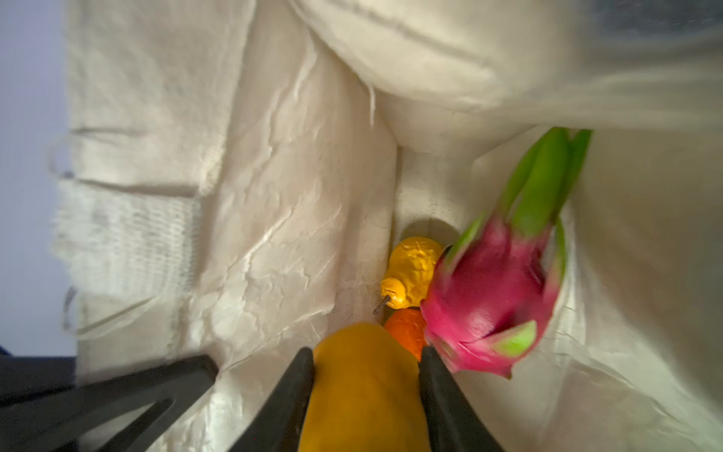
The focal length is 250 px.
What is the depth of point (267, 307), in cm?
13.1
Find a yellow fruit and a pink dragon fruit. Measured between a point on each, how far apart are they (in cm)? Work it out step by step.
Yellow fruit: at (365, 413), depth: about 7.4 cm
Pink dragon fruit: at (488, 306), depth: about 16.7 cm
Difference across the image: about 8.1 cm
Depth difference = 16.7 - 7.4 = 9.3 cm
Total distance = sqrt(difference across the image^2 + depth difference^2) = sqrt(8.1^2 + 9.3^2) = 12.3 cm
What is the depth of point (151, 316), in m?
0.096
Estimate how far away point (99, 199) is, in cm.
6.4
